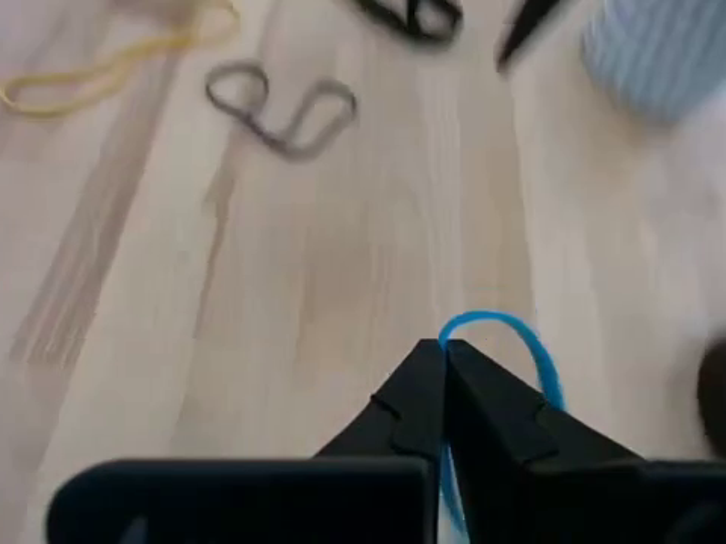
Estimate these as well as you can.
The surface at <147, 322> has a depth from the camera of 23.9 centimetres.
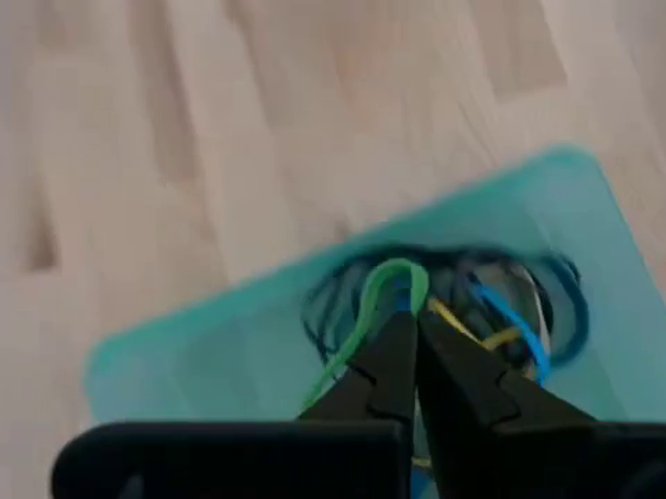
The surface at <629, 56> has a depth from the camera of 27.6 centimetres.
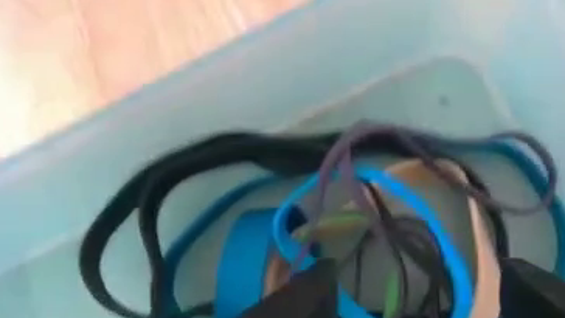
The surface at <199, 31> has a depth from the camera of 20.9 centimetres.
